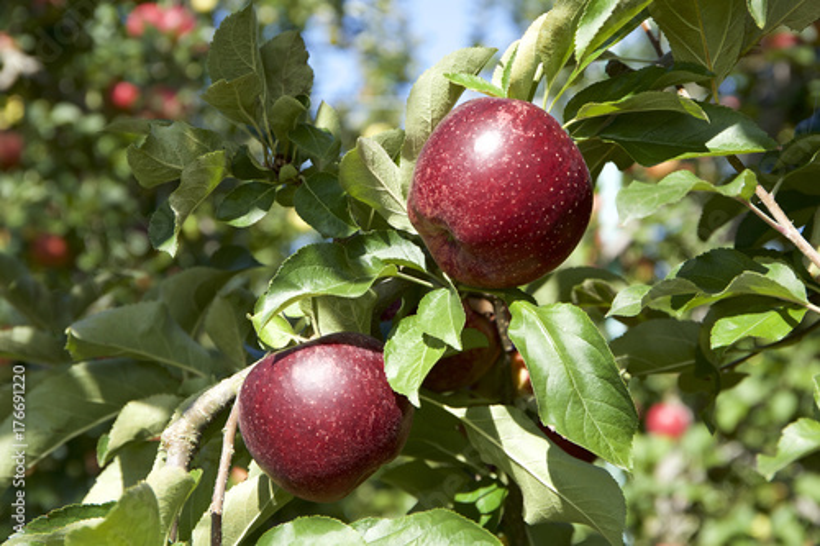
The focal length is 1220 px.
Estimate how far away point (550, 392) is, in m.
0.473
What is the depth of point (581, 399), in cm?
47.1
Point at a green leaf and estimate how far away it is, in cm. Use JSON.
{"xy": [679, 135], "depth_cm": 51.1}
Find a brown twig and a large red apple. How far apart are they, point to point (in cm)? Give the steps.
Brown twig: at (223, 476), depth ≈ 49.1 cm
Large red apple: at (499, 194), depth ≈ 49.7 cm
Offset across the image ≈ 15.9 cm
Depth offset = 49.7 - 49.1 = 0.6 cm
Distance = √(offset across the image² + depth offset²) = √(15.9² + 0.6²) = 15.9 cm
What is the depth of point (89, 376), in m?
0.668
